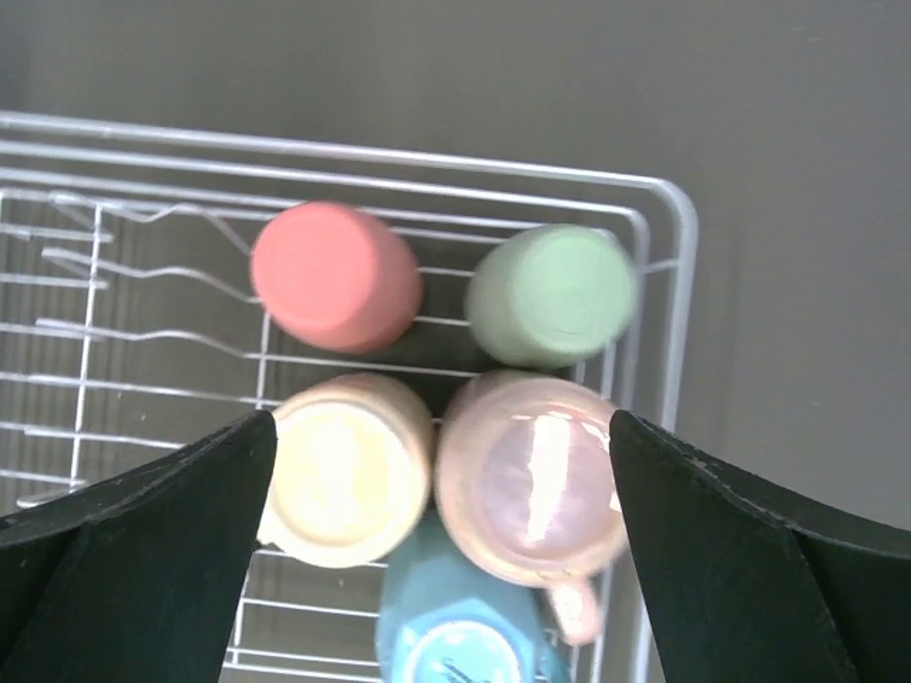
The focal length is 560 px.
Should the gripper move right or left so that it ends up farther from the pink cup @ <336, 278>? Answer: right
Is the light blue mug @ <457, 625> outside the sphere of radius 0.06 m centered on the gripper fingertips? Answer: yes
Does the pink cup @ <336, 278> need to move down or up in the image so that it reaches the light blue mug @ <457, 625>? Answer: down
